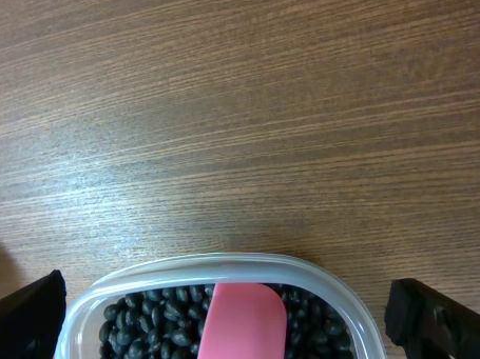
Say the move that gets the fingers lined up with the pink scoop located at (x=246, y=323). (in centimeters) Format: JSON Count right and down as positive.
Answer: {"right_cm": 0.6, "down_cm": 5.1}
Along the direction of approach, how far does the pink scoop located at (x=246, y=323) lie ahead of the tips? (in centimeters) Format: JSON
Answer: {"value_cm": 3.4}
